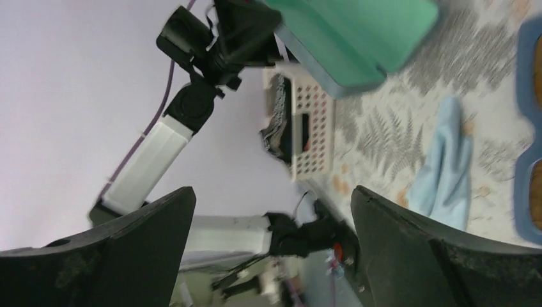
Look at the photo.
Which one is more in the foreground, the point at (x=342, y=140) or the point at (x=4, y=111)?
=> The point at (x=342, y=140).
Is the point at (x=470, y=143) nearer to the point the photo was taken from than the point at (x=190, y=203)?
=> No.
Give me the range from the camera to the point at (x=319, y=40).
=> 10.3 inches.
